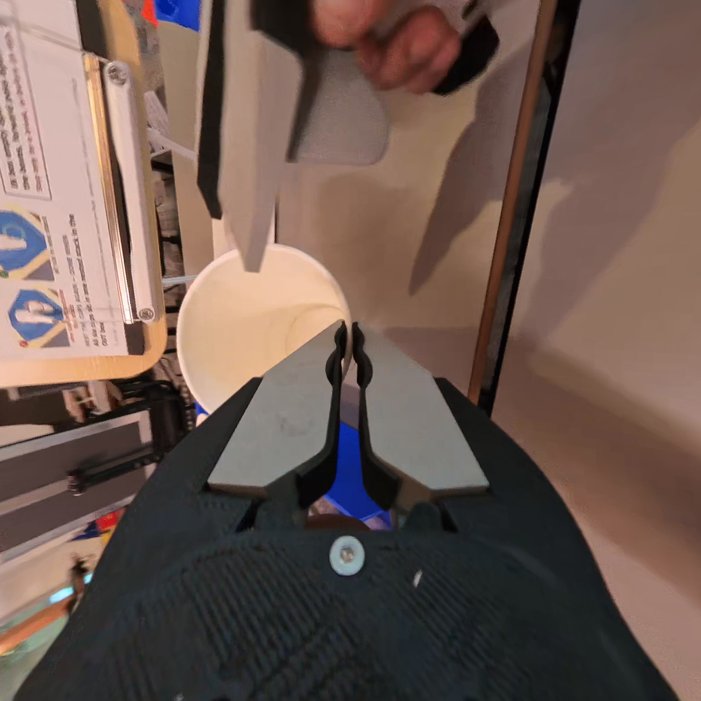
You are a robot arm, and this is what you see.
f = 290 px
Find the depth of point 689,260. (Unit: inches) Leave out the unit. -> 6.0
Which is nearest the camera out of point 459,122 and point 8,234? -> point 459,122
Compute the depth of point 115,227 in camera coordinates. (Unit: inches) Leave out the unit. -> 10.6
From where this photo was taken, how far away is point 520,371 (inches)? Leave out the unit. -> 8.4
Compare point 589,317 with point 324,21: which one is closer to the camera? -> point 324,21
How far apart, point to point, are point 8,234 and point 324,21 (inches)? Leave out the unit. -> 12.6
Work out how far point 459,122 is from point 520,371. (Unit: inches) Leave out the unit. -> 7.3
